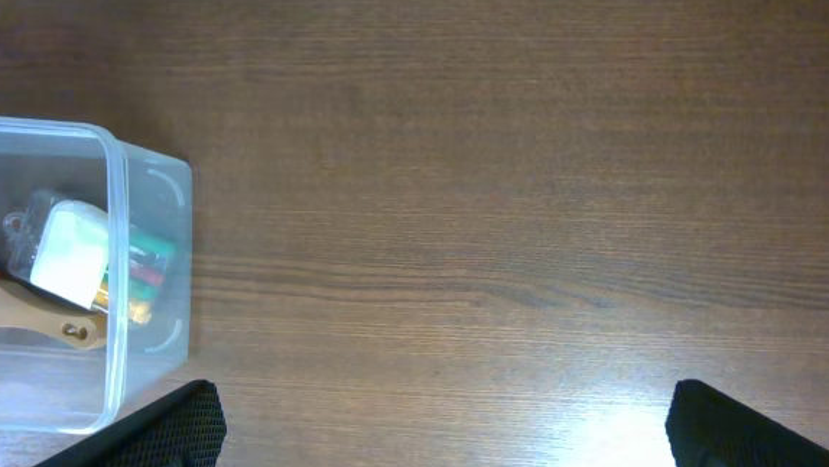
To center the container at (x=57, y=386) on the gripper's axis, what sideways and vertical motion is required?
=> Go 0.316 meters left and 0.203 meters down.
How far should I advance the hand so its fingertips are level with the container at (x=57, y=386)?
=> 0.221 meters along the approach axis.
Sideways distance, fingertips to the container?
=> About 0.316 meters left, I think.
